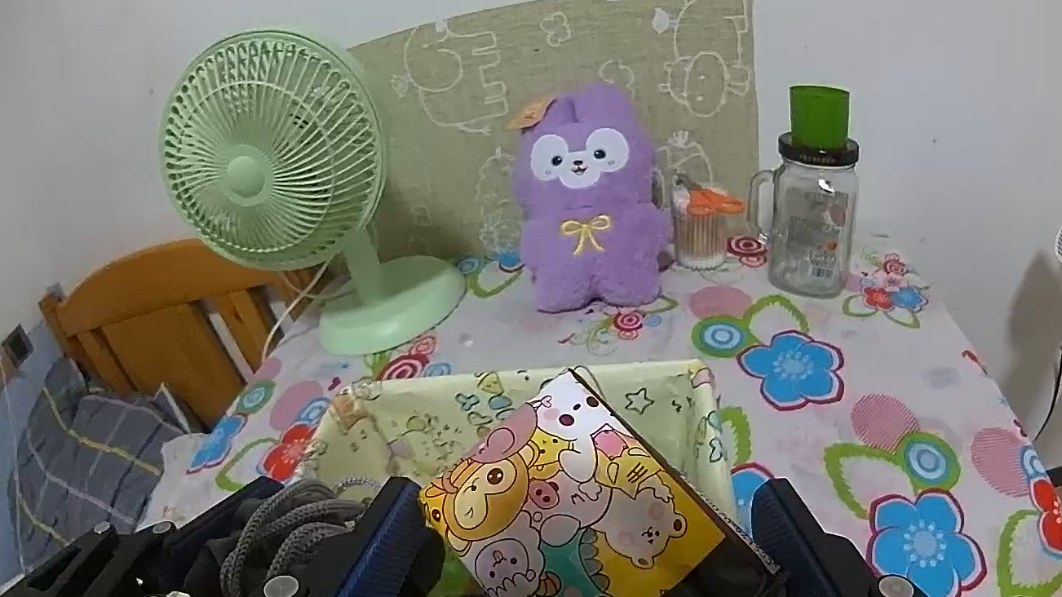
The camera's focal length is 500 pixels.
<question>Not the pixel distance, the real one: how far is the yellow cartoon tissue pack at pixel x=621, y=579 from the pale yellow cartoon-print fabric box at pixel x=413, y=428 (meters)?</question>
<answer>approx 0.206 meters</answer>
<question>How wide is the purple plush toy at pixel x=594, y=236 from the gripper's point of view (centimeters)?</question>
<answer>About 12.5 centimeters.</answer>
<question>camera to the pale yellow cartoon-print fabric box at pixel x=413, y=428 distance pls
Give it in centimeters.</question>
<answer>26.7 centimeters from the camera.</answer>
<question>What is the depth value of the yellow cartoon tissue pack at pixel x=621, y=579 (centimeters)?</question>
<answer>The yellow cartoon tissue pack at pixel x=621, y=579 sits about 9.0 centimeters away.</answer>
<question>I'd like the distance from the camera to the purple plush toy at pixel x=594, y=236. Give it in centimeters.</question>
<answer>I'd estimate 43.4 centimeters.</answer>
